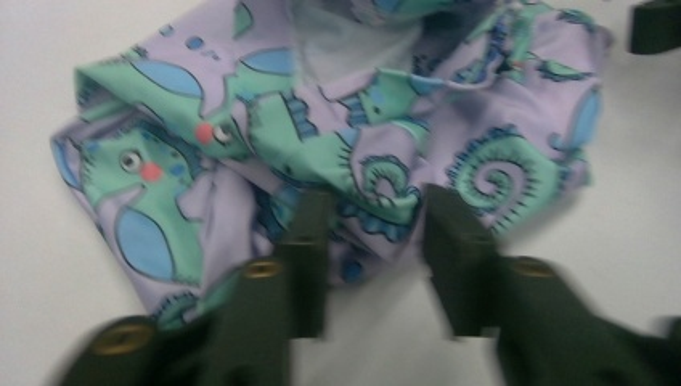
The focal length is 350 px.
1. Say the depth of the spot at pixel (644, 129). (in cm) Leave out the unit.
17.8
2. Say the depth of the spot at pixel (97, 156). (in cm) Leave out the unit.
14.6
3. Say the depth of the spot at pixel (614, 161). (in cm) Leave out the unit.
16.7
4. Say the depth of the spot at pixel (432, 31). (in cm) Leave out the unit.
18.4
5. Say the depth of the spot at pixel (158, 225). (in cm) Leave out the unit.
13.1
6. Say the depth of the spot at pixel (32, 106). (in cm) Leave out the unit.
16.9
